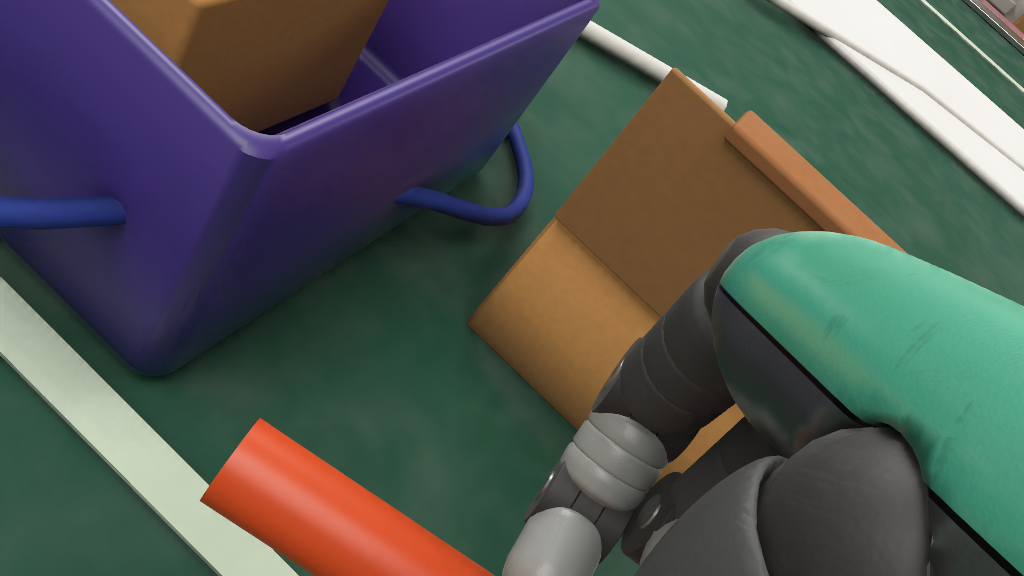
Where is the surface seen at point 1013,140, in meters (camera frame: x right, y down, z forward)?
(0.655, -0.193, 1.171)

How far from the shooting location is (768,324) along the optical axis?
12.8 cm

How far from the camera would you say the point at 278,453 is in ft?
0.58

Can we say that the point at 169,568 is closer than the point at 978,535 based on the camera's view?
No

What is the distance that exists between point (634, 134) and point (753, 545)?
268 millimetres

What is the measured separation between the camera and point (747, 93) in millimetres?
829

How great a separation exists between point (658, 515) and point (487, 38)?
35.4 cm

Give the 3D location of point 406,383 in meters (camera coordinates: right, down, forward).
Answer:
(-0.048, 0.044, 0.409)

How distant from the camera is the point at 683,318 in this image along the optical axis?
0.17 metres

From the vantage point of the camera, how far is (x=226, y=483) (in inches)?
6.81

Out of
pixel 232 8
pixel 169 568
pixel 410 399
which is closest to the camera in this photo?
pixel 169 568

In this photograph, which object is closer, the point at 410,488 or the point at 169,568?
the point at 169,568

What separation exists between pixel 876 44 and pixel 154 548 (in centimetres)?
105.6

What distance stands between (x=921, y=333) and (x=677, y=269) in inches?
10.63

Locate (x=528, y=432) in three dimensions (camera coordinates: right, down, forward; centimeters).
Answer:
(0.8, 6.9, 43.1)

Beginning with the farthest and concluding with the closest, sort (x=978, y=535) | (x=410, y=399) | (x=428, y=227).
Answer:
(x=428, y=227) > (x=410, y=399) > (x=978, y=535)

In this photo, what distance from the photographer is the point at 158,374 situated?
0.34 meters

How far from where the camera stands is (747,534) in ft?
0.31

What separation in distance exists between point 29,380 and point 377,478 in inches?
5.32

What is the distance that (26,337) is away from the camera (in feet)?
1.07

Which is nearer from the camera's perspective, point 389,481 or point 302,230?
point 302,230

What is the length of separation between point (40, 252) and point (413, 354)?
16.3 cm

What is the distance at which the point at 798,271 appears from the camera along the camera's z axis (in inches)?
5.15
